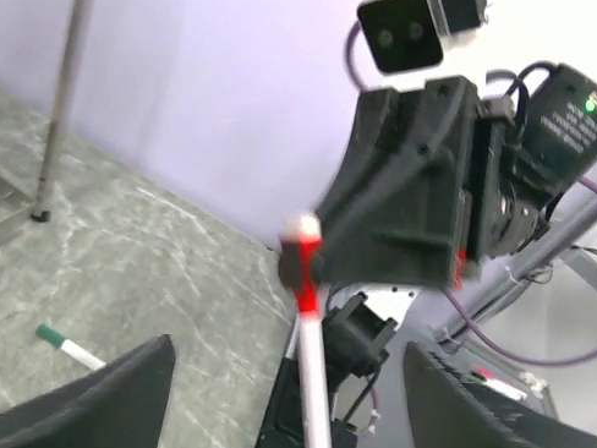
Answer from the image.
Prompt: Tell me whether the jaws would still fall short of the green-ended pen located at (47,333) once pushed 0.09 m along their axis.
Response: Yes.

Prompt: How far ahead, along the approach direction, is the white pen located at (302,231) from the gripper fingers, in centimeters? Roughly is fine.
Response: Only counting the approach direction, the white pen located at (302,231) is forward of the fingertip plane by 5 cm.

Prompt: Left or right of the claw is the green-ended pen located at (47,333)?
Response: To grasp the green-ended pen located at (47,333), the jaws have to slide left.

